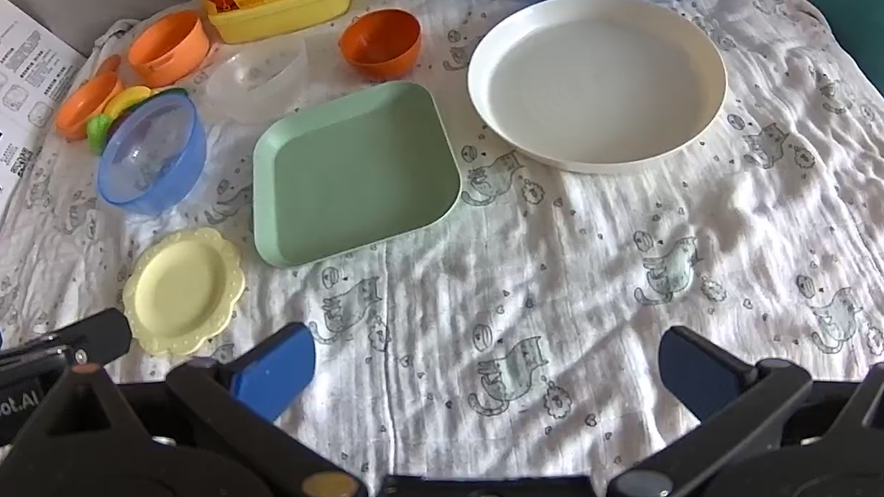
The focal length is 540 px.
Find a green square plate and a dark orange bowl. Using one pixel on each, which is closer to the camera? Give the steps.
Green square plate: at (354, 172), depth ≈ 36.4 cm
Dark orange bowl: at (381, 41), depth ≈ 42.8 cm
Comparison: 36.4 < 42.8
Answer: green square plate
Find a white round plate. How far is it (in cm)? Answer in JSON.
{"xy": [599, 82], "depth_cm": 38.4}
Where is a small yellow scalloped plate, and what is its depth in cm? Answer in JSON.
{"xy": [185, 289], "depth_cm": 31.9}
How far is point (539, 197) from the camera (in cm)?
33.3
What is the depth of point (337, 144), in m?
0.383
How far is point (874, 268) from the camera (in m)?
0.266
